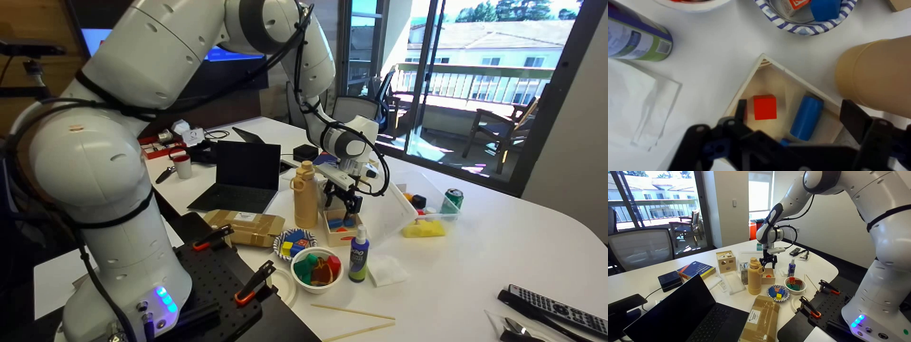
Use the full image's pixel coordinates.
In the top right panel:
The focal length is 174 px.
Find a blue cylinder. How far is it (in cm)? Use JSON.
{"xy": [806, 117], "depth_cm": 24.5}
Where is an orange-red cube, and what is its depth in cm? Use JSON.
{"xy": [765, 107], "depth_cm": 23.7}
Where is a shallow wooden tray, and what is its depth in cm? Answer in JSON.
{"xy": [750, 77], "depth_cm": 19.8}
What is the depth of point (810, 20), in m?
0.253
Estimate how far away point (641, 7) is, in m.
0.236
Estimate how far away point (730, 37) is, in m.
0.251
